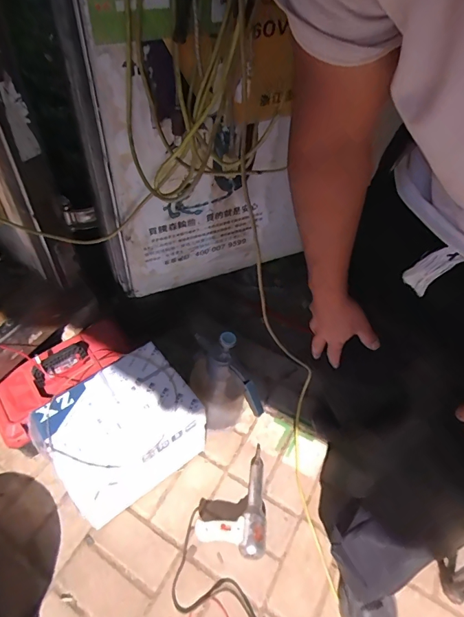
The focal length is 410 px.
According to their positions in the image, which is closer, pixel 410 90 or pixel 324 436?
pixel 410 90

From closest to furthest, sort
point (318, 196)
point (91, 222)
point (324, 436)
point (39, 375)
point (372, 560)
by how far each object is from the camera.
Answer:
point (318, 196)
point (372, 560)
point (91, 222)
point (39, 375)
point (324, 436)

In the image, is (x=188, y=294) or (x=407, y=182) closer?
(x=407, y=182)

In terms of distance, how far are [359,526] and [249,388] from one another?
33.2 centimetres

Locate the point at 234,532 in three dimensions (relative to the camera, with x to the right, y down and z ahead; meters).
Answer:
(0.004, 0.480, 0.914)

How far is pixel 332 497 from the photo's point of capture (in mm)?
1053

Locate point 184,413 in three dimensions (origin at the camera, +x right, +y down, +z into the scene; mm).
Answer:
(-102, 222, 882)

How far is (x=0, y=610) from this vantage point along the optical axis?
82.2 cm

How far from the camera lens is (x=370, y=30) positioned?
0.254 meters

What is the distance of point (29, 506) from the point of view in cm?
96.0

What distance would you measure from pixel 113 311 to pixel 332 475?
765mm

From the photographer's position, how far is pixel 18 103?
687 mm

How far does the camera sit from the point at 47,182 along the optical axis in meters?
1.073

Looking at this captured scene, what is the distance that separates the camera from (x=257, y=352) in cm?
126.7

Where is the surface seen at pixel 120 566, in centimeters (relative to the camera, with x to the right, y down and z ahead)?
(-24.0, 55.1, 90.2)

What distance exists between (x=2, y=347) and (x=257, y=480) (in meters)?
0.664

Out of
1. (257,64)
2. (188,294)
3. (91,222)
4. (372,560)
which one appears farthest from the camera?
(188,294)

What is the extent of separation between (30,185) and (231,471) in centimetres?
88.9

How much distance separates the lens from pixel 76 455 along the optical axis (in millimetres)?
804

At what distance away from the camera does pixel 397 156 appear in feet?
1.696

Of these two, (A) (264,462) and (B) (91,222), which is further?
(A) (264,462)

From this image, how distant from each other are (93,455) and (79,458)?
0.028m

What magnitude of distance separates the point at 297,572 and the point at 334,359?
1.784 ft
